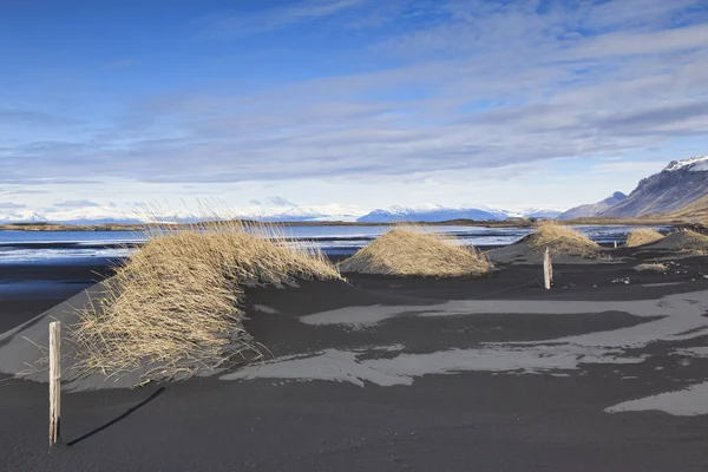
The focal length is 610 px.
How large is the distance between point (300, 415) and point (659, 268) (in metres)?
22.6

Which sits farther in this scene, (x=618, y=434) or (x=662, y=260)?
(x=662, y=260)

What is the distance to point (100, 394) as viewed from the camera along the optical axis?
9.50 m

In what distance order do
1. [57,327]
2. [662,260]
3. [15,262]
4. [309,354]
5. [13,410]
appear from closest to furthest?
[57,327]
[13,410]
[309,354]
[662,260]
[15,262]

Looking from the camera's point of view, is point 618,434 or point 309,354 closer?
point 618,434

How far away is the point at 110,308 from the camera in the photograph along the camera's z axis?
38.1ft

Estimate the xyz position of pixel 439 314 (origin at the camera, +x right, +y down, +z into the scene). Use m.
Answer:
(1.83, 1.68, 12.98)

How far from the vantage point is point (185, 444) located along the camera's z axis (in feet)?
25.4

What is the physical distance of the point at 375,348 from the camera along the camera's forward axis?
36.9ft

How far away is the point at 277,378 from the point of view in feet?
32.7

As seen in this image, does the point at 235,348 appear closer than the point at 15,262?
Yes

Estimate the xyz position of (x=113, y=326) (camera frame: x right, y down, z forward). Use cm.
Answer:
(-430, 162, 1089)

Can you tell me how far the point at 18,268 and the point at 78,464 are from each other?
98.0 feet

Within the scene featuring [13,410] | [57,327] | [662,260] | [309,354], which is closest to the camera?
[57,327]

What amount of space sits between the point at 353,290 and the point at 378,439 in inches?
272

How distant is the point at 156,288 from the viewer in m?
11.9

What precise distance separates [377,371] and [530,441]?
10.8 feet

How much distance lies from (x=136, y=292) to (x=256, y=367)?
310cm

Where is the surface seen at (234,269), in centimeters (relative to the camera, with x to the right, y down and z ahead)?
(-264, 74, 1339)

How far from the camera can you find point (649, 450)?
7.29 meters

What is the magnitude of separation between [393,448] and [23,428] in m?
5.13

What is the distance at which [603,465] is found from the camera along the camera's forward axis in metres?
6.92

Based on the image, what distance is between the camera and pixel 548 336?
39.0 ft
